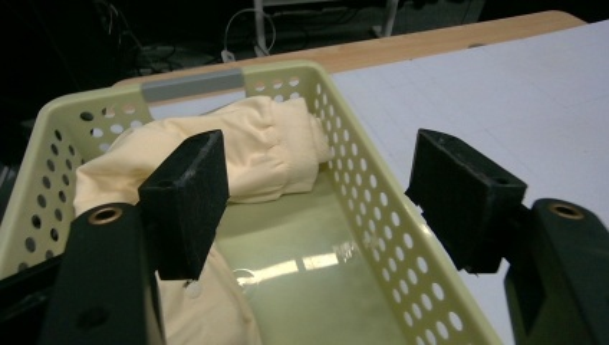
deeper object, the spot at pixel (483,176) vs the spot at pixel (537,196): the spot at pixel (537,196)
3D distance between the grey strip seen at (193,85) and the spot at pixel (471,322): 240 mm
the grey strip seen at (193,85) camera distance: 248 mm
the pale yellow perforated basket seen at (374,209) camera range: 209 mm
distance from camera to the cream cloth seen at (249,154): 245 mm
